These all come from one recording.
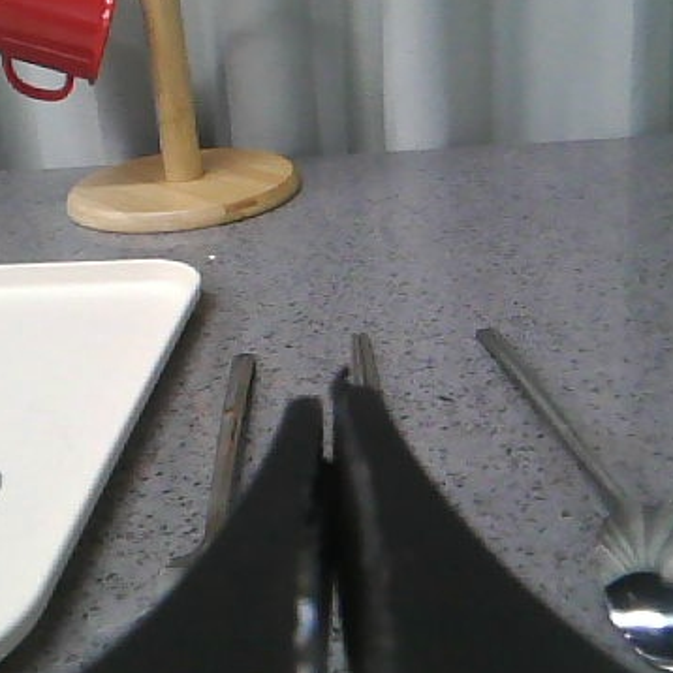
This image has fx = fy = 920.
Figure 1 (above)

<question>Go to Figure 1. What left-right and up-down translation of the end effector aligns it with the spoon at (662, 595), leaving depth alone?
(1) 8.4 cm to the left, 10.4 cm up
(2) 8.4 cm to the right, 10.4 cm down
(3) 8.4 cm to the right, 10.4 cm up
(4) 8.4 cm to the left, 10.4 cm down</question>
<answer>(2) 8.4 cm to the right, 10.4 cm down</answer>
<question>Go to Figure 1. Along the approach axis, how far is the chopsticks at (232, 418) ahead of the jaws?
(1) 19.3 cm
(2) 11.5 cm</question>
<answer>(1) 19.3 cm</answer>
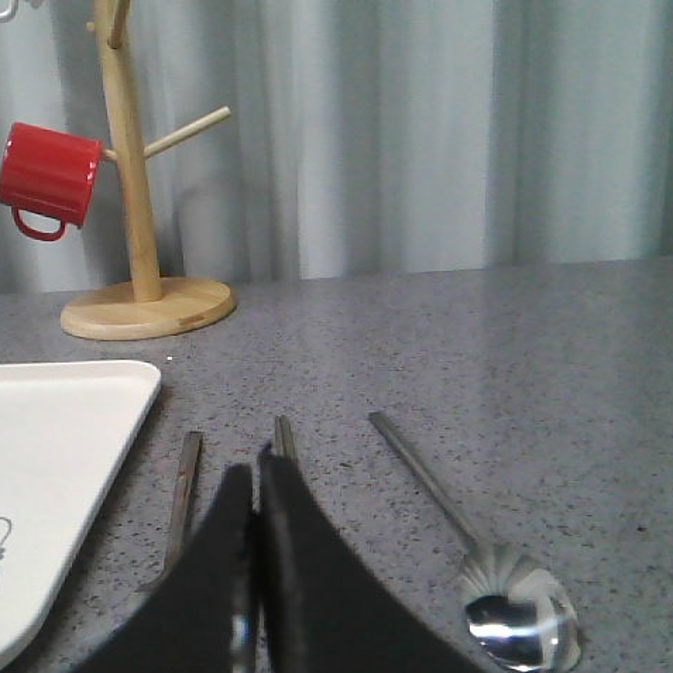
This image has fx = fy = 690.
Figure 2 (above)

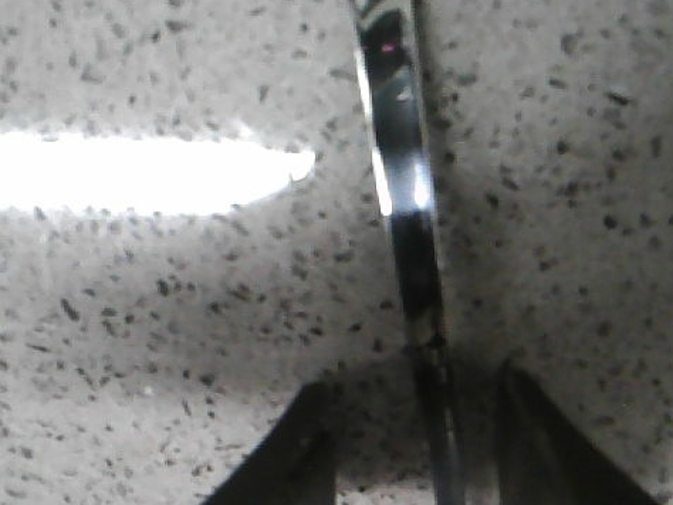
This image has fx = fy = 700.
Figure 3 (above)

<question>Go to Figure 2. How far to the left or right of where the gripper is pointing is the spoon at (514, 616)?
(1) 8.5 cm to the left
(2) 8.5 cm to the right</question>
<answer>(2) 8.5 cm to the right</answer>
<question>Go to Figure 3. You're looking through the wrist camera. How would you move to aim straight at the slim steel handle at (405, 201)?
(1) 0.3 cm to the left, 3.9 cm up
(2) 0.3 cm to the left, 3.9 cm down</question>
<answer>(1) 0.3 cm to the left, 3.9 cm up</answer>
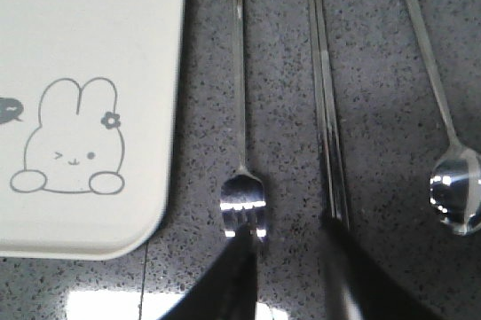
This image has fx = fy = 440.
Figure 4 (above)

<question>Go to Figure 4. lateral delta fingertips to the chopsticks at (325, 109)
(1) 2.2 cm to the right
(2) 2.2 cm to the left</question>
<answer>(1) 2.2 cm to the right</answer>
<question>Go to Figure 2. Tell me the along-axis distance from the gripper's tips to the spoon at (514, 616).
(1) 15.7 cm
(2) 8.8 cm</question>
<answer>(2) 8.8 cm</answer>
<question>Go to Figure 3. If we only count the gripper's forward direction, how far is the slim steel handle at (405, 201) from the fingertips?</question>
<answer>0.5 cm</answer>
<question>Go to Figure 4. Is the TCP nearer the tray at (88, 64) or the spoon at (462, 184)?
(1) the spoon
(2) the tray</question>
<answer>(1) the spoon</answer>
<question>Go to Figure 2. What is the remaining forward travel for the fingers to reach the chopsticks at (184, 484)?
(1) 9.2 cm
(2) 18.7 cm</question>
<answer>(2) 18.7 cm</answer>
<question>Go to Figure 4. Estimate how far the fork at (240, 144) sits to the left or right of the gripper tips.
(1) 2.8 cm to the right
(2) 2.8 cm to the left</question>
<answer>(2) 2.8 cm to the left</answer>
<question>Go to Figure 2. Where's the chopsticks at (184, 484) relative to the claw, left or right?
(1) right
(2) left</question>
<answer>(2) left</answer>
